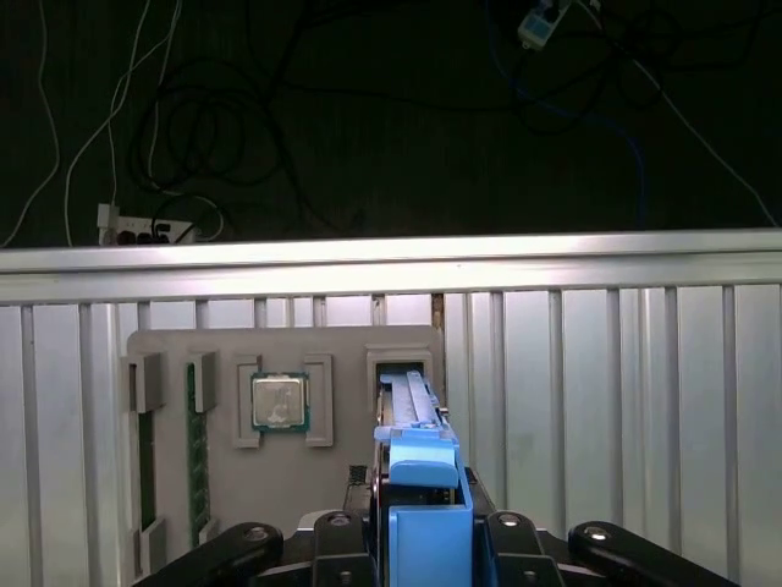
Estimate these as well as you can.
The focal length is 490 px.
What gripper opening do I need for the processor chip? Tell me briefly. To fit around the processor chip, the fingers should spread 3.4 cm.
